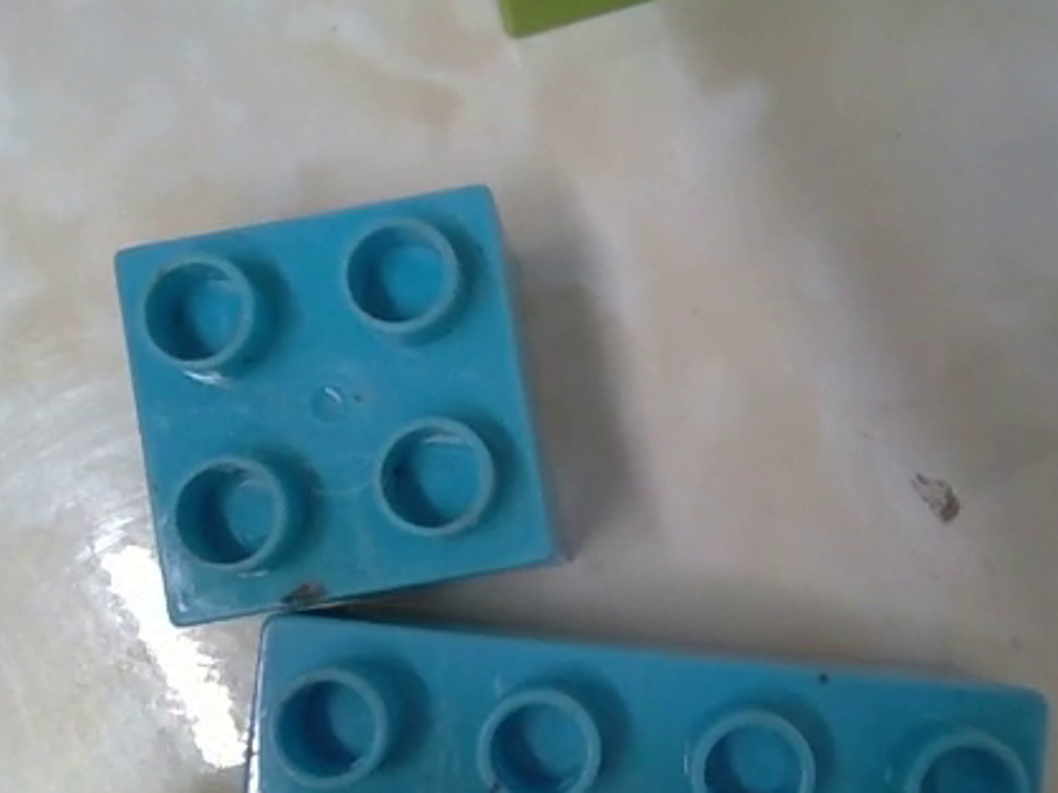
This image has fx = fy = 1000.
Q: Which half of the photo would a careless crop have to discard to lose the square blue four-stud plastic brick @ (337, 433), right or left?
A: Left.
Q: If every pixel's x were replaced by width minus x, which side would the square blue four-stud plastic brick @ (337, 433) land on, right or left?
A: Right.
